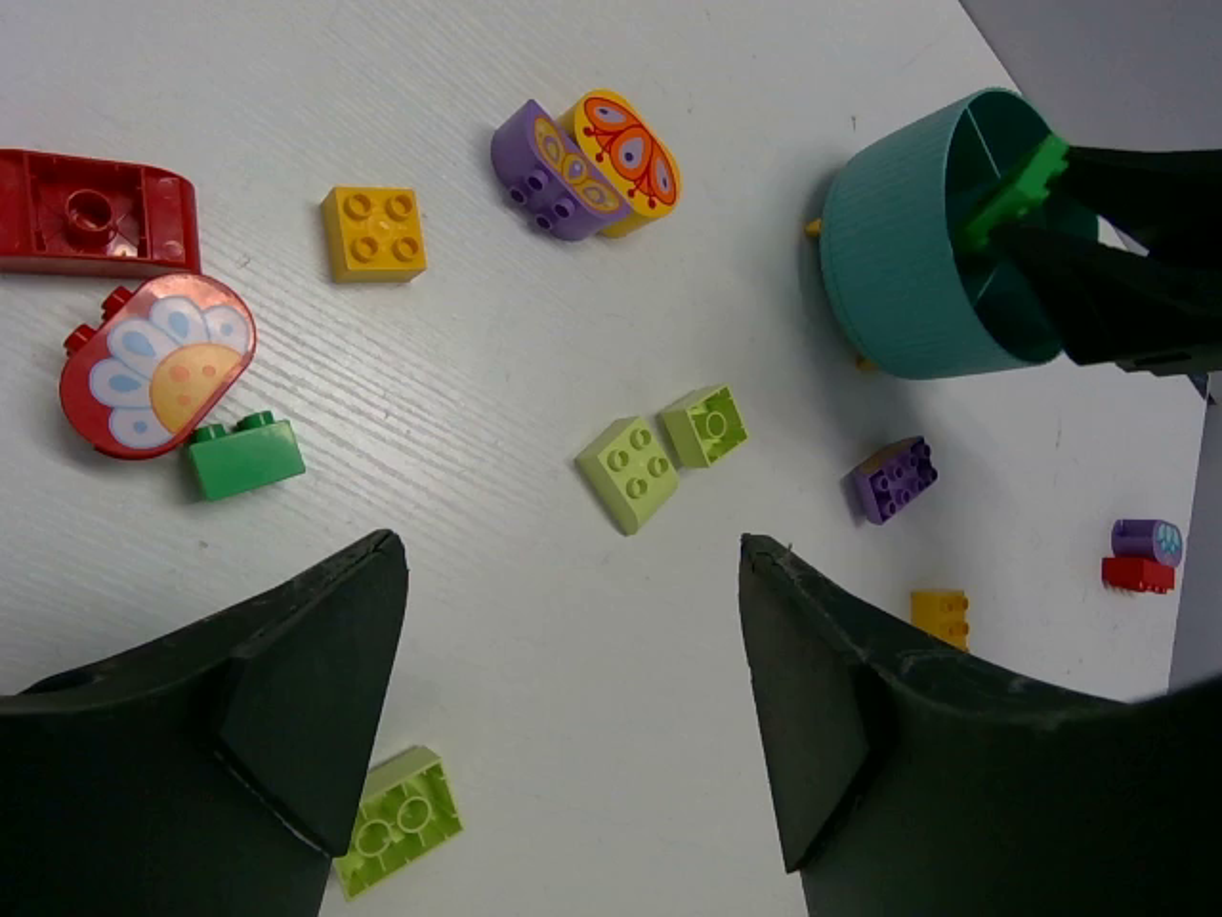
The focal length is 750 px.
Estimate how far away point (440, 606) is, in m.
0.310
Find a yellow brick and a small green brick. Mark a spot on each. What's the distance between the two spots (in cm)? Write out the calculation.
Yellow brick: at (375, 239), depth ≈ 27.8 cm
Small green brick: at (625, 467), depth ≈ 33.6 cm
Difference across the image ≈ 12.7 cm
Depth difference = 33.6 - 27.8 = 5.8 cm
Total distance = √(difference across the image² + depth difference²) = √(12.7² + 5.8²) = 14.0 cm
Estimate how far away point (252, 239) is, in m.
0.275
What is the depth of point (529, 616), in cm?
33.2
